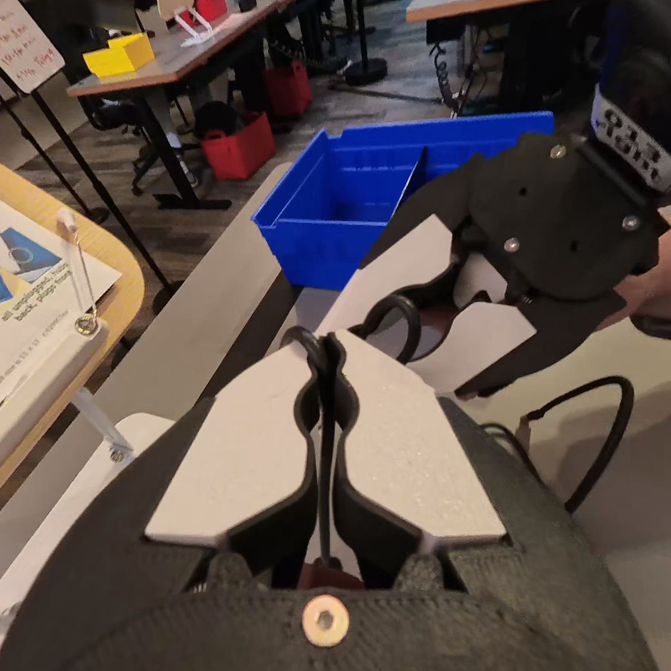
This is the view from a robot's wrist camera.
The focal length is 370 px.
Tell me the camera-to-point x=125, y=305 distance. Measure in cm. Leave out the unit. 25.2
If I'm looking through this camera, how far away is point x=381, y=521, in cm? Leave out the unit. 6.3
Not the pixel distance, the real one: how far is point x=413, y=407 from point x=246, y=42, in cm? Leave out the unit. 283.9
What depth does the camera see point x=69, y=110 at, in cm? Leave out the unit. 459.2
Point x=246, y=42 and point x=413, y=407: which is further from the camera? point x=246, y=42
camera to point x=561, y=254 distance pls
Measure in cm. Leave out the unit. 15.1
